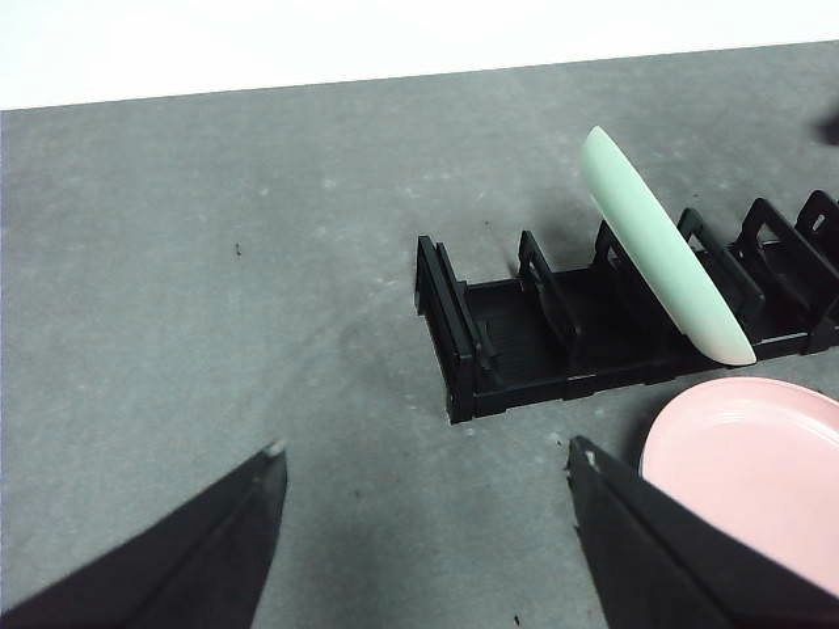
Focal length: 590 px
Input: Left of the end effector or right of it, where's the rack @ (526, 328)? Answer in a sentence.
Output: In this image, the rack @ (526, 328) sits on the gripper's right.
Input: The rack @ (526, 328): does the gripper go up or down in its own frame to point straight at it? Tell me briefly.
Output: Go down.
